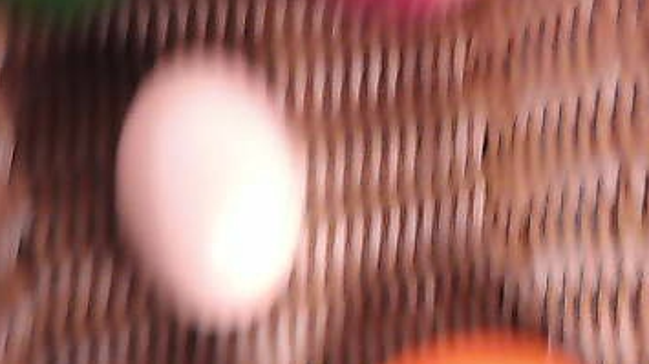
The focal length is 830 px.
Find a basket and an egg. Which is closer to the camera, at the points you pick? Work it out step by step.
Basket: at (520, 161), depth ≈ 22.8 cm
Egg: at (211, 165), depth ≈ 18.6 cm
Compare the depths: 18.6 < 22.8
Answer: egg
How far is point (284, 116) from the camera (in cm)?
23.0
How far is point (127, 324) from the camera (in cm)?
22.0
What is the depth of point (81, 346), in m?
0.217
